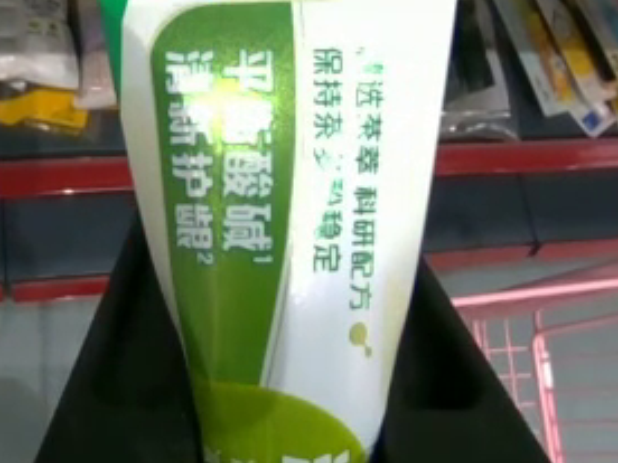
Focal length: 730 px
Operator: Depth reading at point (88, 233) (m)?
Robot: approx. 1.045 metres
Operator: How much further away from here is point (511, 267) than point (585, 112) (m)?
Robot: approx. 0.478 metres
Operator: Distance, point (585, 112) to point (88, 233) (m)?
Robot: approx. 0.668 metres
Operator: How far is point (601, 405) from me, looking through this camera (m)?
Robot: approx. 1.371 metres
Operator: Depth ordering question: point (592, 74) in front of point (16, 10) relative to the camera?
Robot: no
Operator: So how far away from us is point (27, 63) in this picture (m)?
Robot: approx. 0.644 metres
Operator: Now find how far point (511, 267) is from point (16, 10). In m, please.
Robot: approx. 0.972 metres
